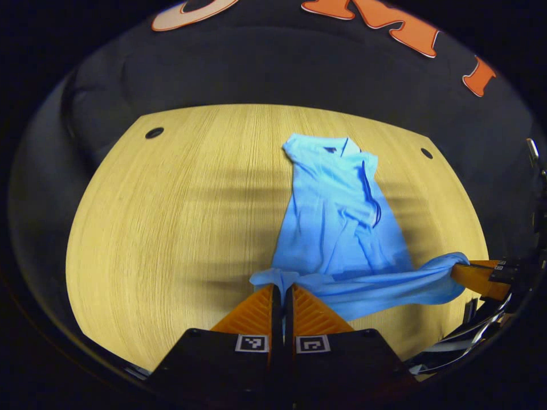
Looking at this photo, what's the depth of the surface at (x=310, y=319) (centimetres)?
about 9 cm

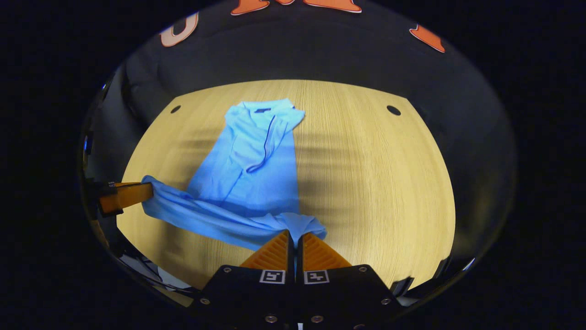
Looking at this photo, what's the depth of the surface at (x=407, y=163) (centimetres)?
about 27 cm

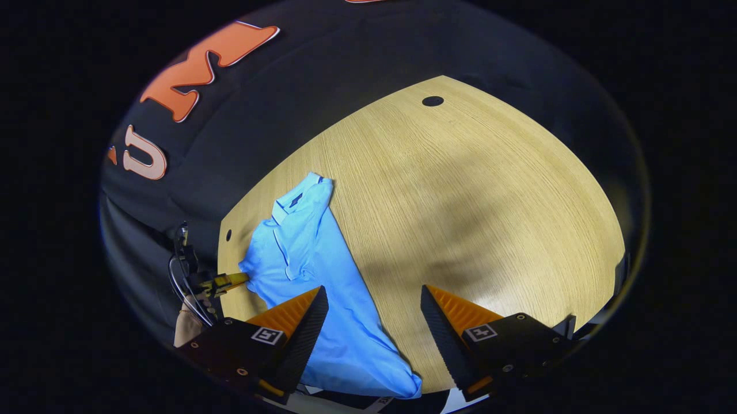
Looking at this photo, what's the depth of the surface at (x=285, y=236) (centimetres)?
about 37 cm

